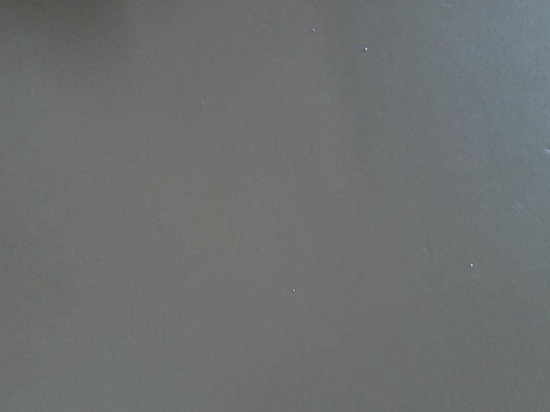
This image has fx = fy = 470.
At what distance from the camera does the spot at (351, 85) appear? No need to be exact. 14 in.
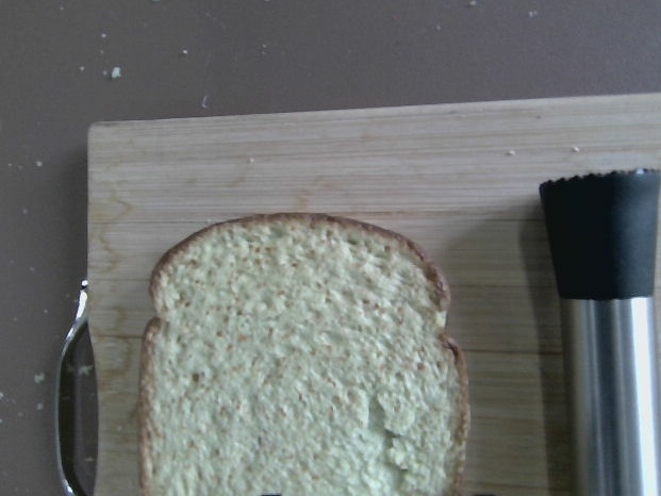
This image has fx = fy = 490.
At what distance from the camera does the spot at (12, 484) appear? No need to be exact. 9 in.
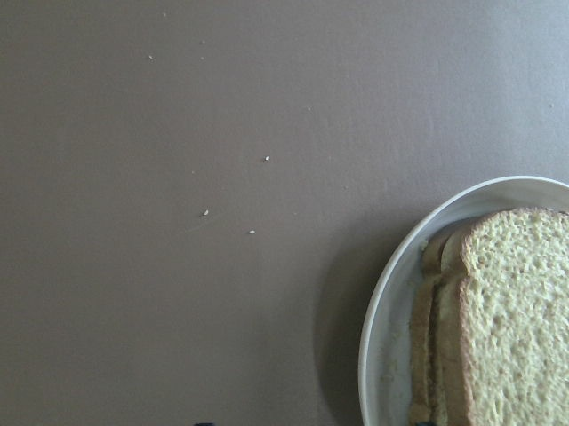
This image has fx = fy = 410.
At what distance from the camera does the spot at (276, 19) appear? No need to be exact. 8 in.
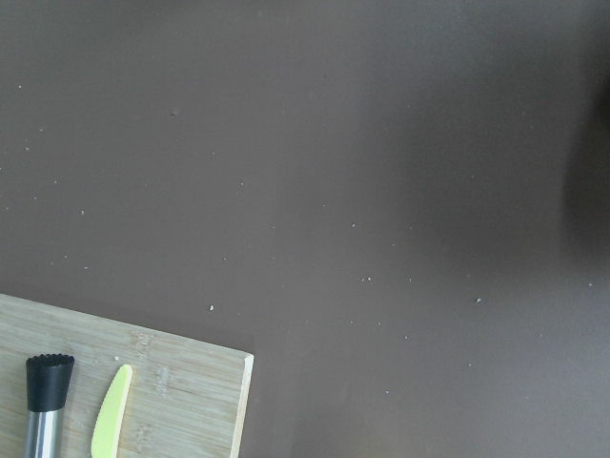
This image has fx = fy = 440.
At what distance from the camera does the spot at (227, 85) appear? No need to be exact. 14 in.
